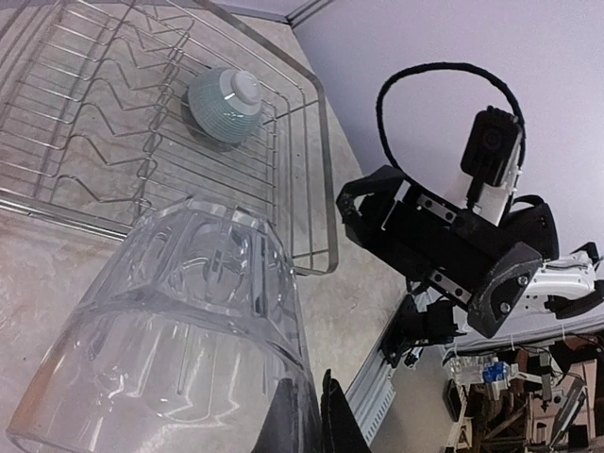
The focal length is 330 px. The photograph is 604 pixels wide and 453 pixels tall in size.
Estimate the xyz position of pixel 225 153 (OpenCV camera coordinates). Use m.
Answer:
(-0.108, -0.103, 0.449)

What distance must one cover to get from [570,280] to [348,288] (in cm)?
37.4

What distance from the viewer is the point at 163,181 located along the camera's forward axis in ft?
1.194

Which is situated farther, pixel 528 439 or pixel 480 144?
pixel 528 439

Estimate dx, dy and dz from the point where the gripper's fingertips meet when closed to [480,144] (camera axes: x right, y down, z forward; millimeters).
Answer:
(123, -108, 111)

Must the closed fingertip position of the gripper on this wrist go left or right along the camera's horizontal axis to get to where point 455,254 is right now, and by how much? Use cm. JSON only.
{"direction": "right", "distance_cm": 11.0}

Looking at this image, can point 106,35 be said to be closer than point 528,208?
No

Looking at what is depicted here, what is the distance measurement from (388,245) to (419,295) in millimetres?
632

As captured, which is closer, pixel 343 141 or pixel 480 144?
pixel 480 144

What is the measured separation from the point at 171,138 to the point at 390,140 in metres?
0.545

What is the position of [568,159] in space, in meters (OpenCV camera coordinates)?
(0.573, -0.145, 0.550)

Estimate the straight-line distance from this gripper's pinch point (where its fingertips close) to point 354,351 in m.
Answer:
0.499

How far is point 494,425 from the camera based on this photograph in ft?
9.283

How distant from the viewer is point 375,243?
0.258 m

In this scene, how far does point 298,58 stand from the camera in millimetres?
694

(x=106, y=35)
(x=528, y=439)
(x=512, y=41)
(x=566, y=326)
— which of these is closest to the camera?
(x=106, y=35)

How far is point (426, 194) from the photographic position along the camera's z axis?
24.2 cm

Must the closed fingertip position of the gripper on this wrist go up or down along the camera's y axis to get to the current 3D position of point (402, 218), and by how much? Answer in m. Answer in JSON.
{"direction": "up", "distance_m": 0.058}

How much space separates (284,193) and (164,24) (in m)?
0.333

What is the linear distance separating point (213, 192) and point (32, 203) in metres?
0.224

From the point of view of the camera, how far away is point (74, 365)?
0.206 metres

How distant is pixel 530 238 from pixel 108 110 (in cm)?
46.2

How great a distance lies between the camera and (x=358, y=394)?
1.732 feet

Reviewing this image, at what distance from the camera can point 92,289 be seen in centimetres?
26.9

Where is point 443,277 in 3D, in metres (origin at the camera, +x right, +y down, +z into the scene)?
(0.104, 0.038, 0.231)

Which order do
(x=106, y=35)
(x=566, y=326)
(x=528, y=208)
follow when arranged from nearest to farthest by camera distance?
(x=528, y=208) < (x=106, y=35) < (x=566, y=326)

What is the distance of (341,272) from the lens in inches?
23.12
